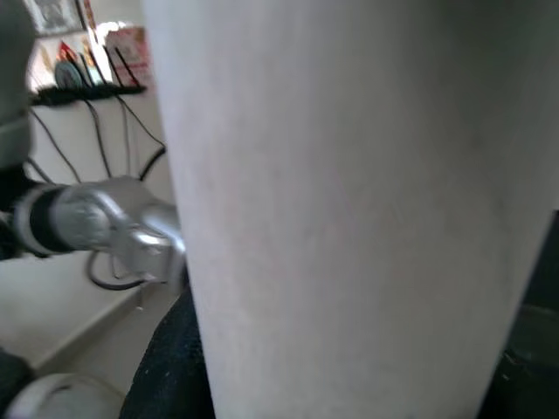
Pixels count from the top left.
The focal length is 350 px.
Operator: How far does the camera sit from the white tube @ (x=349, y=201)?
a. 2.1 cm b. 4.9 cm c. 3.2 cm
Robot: b.
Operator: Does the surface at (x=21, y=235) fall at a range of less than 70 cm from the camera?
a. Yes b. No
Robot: a.
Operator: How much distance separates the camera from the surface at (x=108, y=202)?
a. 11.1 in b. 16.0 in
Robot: a.
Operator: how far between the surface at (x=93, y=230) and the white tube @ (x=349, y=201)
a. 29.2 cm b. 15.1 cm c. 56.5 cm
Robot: a.
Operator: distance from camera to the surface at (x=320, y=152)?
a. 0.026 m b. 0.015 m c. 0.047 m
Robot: c.
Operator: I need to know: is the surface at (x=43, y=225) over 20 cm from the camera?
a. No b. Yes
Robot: b.
